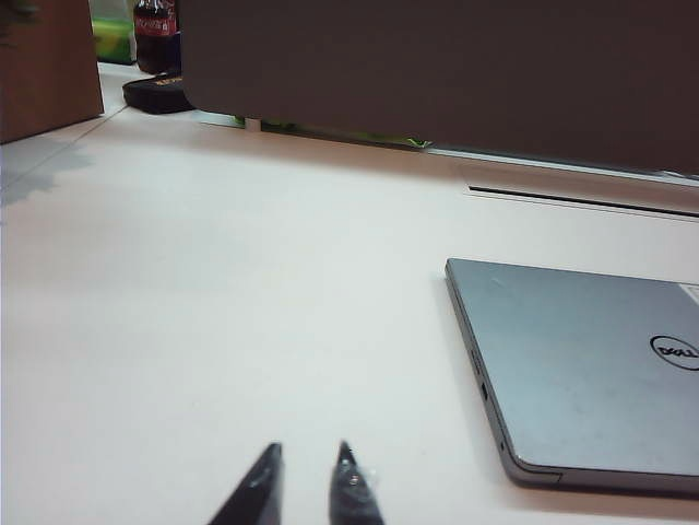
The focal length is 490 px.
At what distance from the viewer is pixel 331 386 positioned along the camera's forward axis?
13.06 inches

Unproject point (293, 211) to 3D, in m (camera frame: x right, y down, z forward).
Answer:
(-0.073, -0.058, 0.552)

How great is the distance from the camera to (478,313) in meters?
0.397

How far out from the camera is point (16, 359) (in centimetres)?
31.7

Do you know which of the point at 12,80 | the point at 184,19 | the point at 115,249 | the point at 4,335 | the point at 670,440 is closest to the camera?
the point at 670,440

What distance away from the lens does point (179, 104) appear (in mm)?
809

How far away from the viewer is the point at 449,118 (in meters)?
0.753

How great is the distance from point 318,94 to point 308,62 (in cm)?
4.6

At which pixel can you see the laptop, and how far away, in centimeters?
[590,373], 35.0 centimeters

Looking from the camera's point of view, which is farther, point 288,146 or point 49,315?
point 288,146

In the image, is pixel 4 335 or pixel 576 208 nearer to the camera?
pixel 4 335

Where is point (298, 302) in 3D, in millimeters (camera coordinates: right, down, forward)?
(-50, 32, 408)

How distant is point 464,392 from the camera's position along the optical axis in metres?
0.344

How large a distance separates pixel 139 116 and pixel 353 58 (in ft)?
1.107

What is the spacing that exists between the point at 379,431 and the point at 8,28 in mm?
600

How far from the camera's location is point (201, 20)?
2.251ft

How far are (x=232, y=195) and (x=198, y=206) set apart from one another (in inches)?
1.81

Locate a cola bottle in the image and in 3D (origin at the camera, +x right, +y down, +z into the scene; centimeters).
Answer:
(156, 33), at (-38.5, -43.9, 95.0)

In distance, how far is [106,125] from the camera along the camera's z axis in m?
0.707
